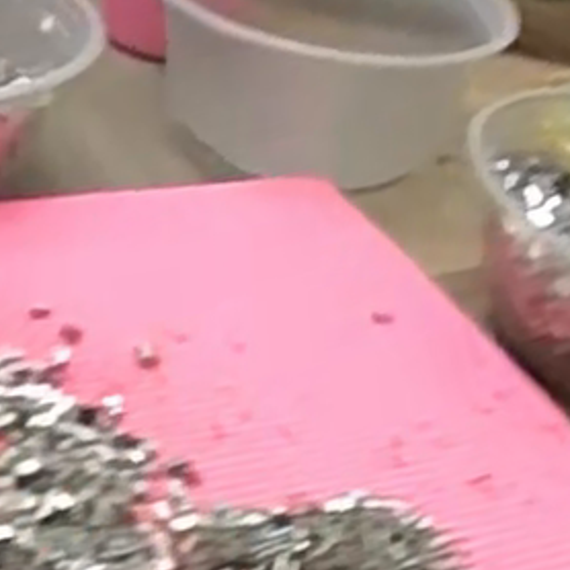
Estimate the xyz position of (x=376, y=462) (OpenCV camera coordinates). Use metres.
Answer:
(0.024, 0.046, 0.378)

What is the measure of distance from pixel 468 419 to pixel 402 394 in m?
0.019

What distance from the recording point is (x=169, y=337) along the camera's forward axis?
1.321 ft

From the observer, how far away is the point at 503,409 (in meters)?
0.407

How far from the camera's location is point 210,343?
407 mm

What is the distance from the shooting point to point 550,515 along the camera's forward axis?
0.373m

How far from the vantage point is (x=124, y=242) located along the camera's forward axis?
447 mm

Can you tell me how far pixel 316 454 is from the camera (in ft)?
1.232

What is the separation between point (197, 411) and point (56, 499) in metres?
0.060

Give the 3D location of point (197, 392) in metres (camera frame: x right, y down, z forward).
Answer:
(-0.024, 0.029, 0.385)

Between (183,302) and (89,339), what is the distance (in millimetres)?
40

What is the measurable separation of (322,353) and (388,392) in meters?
0.024

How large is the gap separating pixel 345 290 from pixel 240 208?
59mm

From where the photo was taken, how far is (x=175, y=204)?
1.572ft

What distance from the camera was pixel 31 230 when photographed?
442 mm

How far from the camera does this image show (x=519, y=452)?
15.40 inches

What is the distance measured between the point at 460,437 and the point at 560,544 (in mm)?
43

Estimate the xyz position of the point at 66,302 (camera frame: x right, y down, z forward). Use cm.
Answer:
(-6.2, 0.5, 40.6)
